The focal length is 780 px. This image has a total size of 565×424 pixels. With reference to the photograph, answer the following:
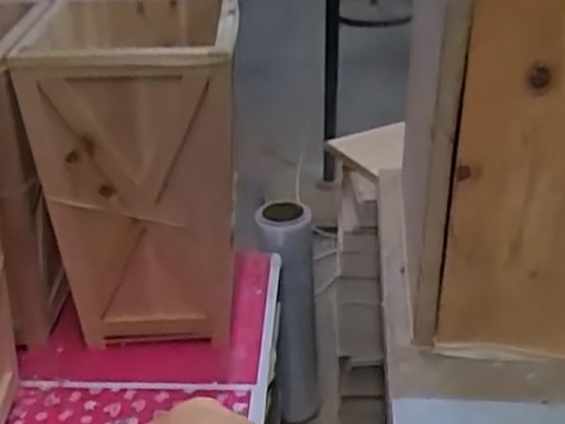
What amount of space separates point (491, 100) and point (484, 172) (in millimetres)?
64

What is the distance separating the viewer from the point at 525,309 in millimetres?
693

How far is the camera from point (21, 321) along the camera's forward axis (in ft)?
3.511

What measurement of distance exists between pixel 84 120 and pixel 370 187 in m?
0.455

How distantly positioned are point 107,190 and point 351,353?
509mm

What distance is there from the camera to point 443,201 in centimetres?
68.6

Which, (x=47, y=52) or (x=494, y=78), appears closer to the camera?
(x=494, y=78)

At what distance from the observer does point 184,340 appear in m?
1.118

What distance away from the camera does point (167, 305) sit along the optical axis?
3.540 ft

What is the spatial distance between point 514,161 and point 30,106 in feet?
1.847

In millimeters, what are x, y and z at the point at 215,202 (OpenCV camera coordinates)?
(-83, -12, 981)

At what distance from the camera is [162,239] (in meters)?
1.016

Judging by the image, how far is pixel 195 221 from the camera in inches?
39.23

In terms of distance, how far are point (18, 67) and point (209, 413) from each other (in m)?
0.689

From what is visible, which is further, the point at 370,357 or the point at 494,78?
the point at 370,357

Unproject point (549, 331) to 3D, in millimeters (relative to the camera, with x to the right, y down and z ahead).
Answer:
(240, 107, 698)

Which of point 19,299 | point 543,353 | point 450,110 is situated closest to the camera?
point 450,110

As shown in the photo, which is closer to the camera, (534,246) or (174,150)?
(534,246)

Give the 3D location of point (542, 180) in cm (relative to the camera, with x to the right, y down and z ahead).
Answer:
(20.3, -2.5, 60.6)

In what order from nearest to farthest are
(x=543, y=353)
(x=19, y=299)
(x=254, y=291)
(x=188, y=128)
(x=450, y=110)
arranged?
(x=450, y=110), (x=543, y=353), (x=188, y=128), (x=19, y=299), (x=254, y=291)

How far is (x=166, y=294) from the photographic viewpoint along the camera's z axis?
3.515 ft

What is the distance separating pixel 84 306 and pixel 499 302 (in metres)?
0.600

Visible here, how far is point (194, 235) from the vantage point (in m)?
1.010
